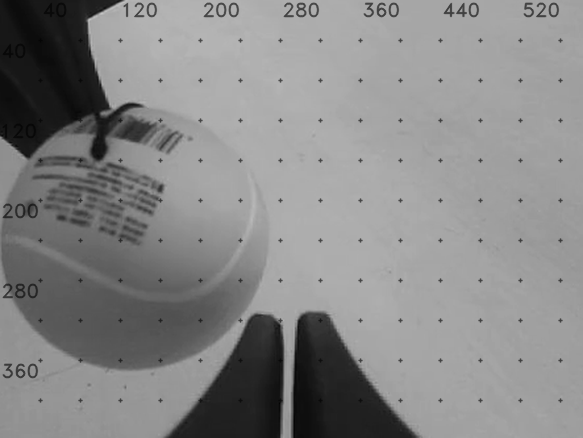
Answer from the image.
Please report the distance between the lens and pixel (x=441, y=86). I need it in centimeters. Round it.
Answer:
approximately 47 centimeters
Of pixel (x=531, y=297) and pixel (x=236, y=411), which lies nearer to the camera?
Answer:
pixel (x=236, y=411)
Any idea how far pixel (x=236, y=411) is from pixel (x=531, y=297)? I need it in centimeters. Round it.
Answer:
approximately 26 centimeters
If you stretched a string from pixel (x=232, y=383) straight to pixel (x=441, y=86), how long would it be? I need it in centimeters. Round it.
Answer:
approximately 42 centimeters
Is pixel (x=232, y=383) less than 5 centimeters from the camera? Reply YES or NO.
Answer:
NO
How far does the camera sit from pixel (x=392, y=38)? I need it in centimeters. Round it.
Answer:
approximately 54 centimeters
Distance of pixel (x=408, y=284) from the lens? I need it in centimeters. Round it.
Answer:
approximately 33 centimeters
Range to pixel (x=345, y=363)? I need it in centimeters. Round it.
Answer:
approximately 10 centimeters
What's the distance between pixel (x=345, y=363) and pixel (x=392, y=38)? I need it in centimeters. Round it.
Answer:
approximately 48 centimeters
